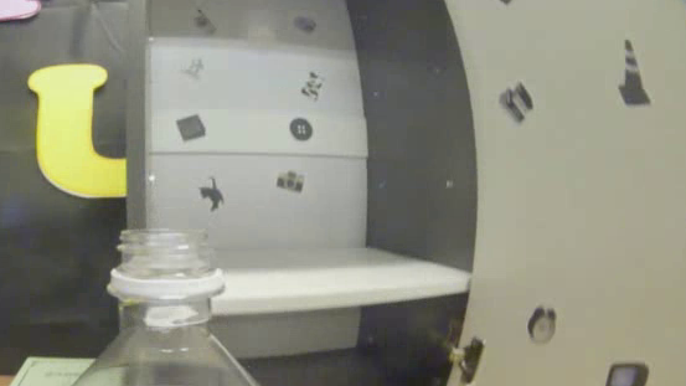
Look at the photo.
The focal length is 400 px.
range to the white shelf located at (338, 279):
43.0 cm
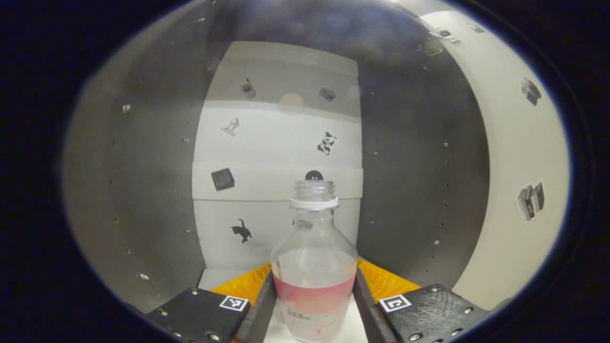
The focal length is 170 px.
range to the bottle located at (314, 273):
8.7 cm
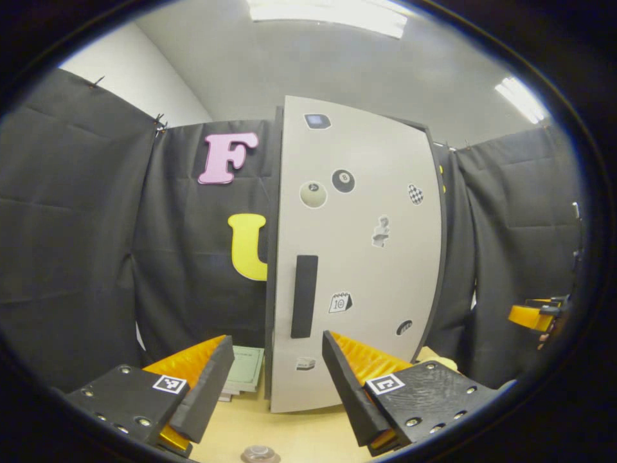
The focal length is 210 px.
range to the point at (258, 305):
82.3 cm
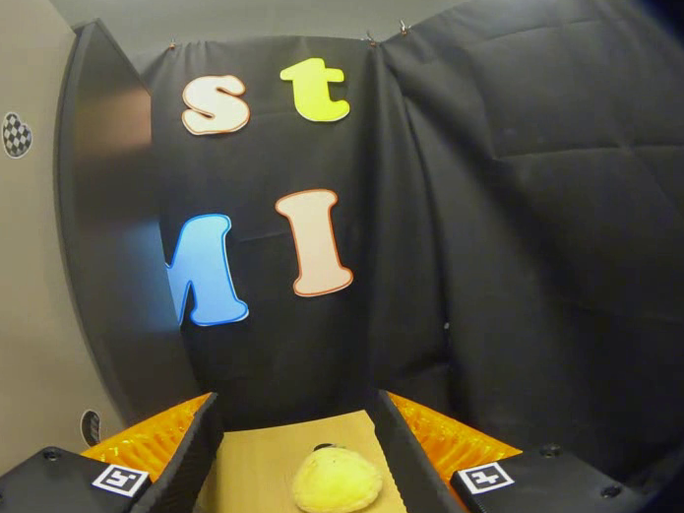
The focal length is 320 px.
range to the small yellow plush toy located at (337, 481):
41.7 cm
